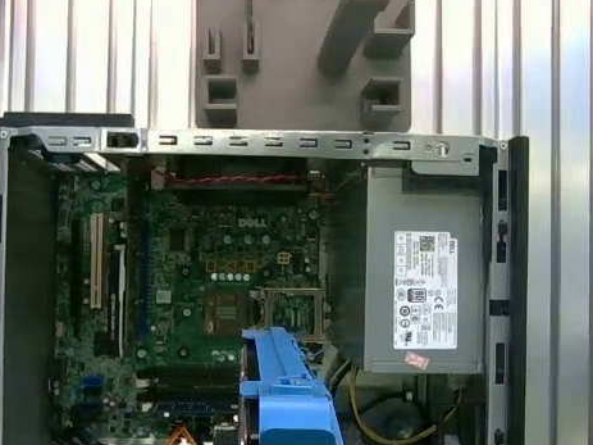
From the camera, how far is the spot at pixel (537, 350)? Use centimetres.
51.3
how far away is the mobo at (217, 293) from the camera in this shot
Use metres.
0.464
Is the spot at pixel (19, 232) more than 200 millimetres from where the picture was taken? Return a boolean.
true
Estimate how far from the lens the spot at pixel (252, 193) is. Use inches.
13.7
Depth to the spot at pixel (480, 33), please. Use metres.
0.533
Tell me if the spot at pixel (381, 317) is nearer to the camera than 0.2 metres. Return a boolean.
false
